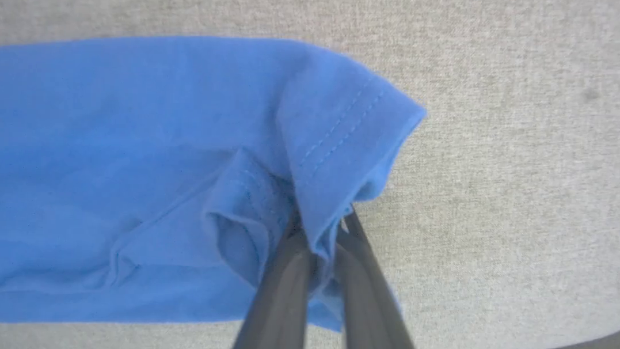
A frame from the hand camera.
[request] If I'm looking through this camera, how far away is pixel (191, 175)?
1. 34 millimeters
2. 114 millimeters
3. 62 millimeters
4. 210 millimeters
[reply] 2. 114 millimeters
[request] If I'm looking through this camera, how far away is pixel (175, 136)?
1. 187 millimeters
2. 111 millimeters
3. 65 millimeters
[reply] 2. 111 millimeters
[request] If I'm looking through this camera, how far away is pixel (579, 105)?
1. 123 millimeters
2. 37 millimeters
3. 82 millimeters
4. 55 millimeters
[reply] 1. 123 millimeters
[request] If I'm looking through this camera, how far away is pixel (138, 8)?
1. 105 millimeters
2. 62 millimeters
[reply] 1. 105 millimeters
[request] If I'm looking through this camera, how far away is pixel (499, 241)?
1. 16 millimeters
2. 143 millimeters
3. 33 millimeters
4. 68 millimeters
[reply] 2. 143 millimeters
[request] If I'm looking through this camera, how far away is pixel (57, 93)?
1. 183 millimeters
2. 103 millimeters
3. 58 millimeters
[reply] 2. 103 millimeters
